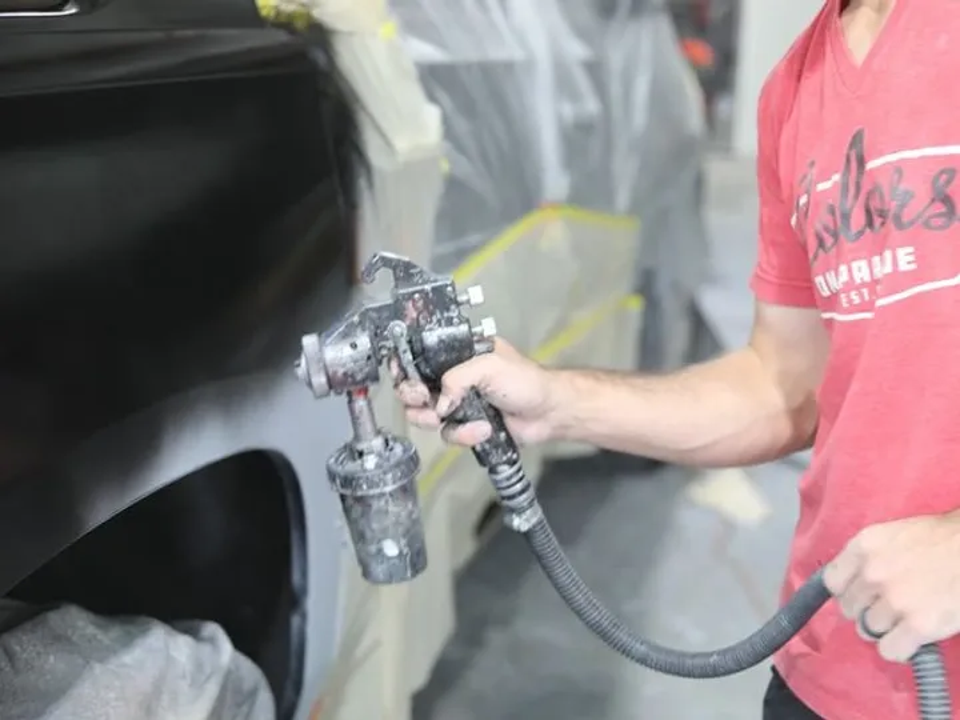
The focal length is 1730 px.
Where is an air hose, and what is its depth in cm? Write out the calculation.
Position in the image: (667, 656)
Edges: (475, 452), (947, 712)
Span in pixels = √((947 - 475)² + (712 - 452)²) = 539 px
Actual span ≈ 54.1 cm
Depth = focal length · actual span / span in pixels = 1730 · 54.1 / 539 = 173.6 cm
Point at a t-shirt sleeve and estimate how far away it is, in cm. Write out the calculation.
Position in the image: (778, 219)
Edges: (767, 80), (786, 304)
Span in pixels = √((786 - 767)² + (304 - 80)²) = 225 px
Actual span ≈ 24.8 cm
Depth = focal length · actual span / span in pixels = 1730 · 24.8 / 225 = 190.7 cm
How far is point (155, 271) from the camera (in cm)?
162.3
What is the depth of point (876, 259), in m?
1.649
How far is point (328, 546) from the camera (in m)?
1.977
